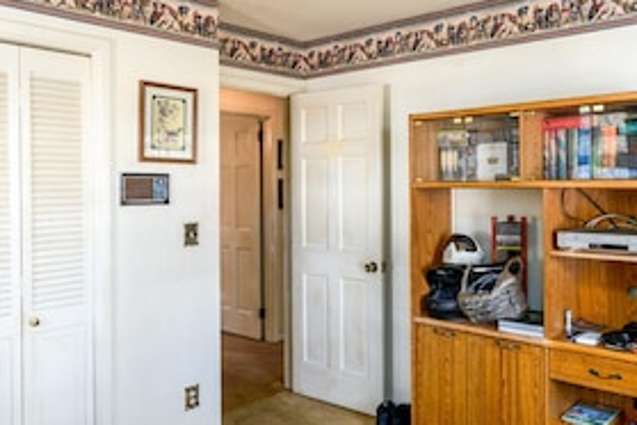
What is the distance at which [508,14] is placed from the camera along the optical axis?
10.4ft

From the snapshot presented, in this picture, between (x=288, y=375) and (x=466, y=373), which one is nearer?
(x=466, y=373)

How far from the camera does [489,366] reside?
2.91m

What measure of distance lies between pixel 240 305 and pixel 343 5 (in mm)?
3574

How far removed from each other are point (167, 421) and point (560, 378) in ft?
6.60

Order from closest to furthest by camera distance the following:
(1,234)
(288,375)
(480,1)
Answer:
(1,234)
(480,1)
(288,375)

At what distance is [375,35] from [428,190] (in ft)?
3.80

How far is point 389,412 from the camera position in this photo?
11.5 ft

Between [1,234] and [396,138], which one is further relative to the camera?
[396,138]

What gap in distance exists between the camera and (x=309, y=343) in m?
4.21

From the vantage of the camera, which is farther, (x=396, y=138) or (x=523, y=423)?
(x=396, y=138)

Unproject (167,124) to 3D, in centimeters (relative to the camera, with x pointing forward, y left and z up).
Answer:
(316, 77, 47)

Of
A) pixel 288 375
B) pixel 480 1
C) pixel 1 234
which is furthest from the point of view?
pixel 288 375

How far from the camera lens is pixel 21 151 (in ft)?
9.01

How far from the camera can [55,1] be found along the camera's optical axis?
2791mm

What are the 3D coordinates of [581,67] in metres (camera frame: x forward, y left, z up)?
(2.92, -1.36, 0.75)

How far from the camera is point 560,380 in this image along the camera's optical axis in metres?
2.70

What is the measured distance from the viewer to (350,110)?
12.6 ft

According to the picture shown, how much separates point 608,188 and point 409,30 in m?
1.63

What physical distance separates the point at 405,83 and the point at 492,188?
977 millimetres

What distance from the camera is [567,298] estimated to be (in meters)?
2.80

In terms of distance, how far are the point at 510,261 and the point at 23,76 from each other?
2494 mm

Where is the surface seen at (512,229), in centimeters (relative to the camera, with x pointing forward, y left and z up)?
(317, -107, -9)
